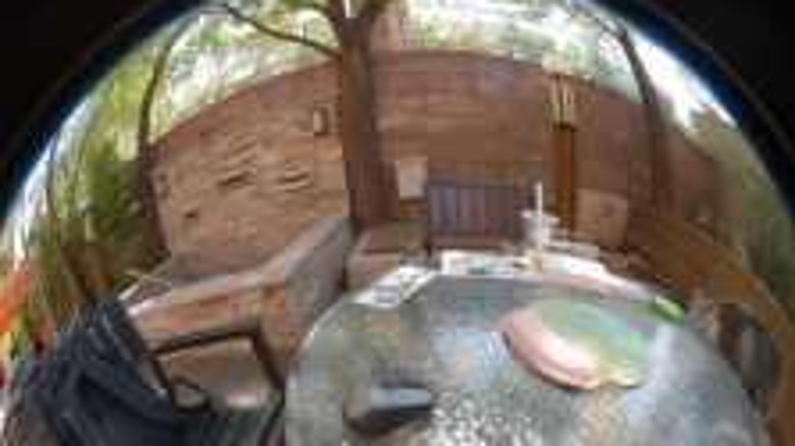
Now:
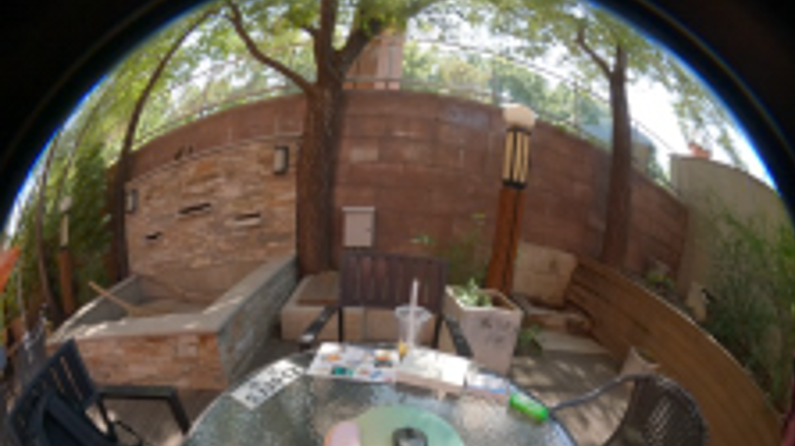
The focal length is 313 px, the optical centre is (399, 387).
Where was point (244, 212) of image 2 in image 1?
[288, 176]
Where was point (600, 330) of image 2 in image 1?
[661, 273]
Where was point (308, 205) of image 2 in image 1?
[357, 160]
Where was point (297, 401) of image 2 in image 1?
[441, 301]
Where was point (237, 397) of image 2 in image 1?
[363, 301]
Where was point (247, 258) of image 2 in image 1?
[298, 221]
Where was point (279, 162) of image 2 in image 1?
[319, 123]
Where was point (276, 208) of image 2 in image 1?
[322, 168]
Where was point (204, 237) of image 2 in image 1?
[249, 205]
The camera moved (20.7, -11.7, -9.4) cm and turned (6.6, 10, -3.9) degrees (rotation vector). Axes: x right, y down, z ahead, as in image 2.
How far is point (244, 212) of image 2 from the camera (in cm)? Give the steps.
Match in image 1: (288, 176)
Lens distortion: too large to triangulate
Depth by eye: about 268.5 cm
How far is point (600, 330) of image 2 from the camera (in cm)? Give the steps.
Match in image 1: (661, 273)
Lens distortion: too large to triangulate
Depth by eye: about 288.6 cm
